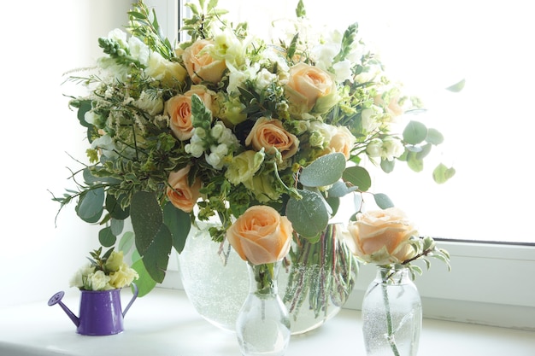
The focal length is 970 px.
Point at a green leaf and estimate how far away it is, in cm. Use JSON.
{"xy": [145, 218], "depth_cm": 97.6}
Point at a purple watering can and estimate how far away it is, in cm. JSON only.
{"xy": [97, 311], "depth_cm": 118.1}
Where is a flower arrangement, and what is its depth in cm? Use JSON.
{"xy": [104, 272], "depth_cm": 119.0}
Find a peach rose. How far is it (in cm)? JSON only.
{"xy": [381, 236], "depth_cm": 96.1}
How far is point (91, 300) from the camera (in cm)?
117.4
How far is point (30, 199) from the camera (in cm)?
132.5
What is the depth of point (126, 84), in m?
1.00
